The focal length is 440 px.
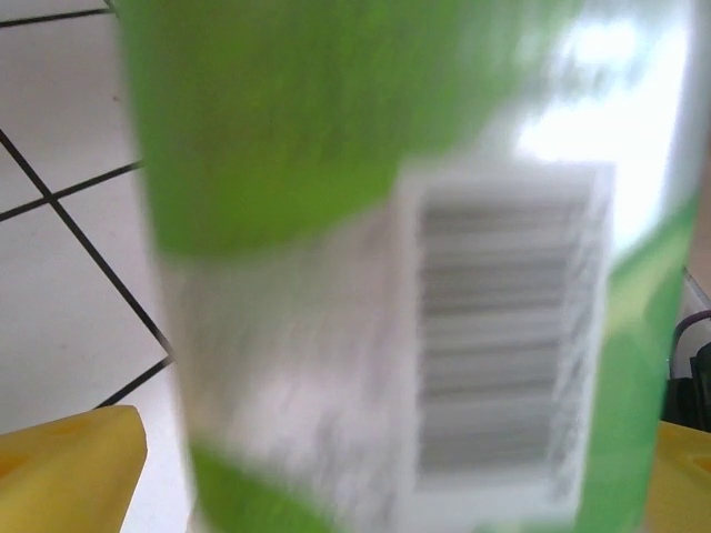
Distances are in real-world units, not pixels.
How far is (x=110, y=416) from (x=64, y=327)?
0.146 m

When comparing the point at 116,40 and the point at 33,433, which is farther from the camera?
the point at 116,40

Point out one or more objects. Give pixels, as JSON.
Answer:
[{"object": "green label", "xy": [278, 122]}]

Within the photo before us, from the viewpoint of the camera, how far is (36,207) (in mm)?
213

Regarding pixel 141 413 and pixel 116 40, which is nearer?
pixel 141 413

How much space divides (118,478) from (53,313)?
150mm

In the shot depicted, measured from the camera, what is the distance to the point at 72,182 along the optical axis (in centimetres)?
22.6

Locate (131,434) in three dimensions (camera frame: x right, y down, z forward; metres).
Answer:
(-0.046, 0.034, 0.090)

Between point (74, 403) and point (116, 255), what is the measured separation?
73mm

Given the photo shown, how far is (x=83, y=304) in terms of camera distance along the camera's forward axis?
0.208 metres

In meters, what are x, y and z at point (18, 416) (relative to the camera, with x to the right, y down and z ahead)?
(-0.140, 0.062, 0.181)

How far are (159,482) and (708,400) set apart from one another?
1.156 ft

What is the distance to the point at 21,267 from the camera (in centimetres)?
20.1

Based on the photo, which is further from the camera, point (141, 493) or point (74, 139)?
point (74, 139)

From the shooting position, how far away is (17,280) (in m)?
0.198

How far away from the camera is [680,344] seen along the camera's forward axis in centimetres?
37.7

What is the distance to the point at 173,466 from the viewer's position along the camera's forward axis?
7.99 inches

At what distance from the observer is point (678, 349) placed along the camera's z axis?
0.375 metres
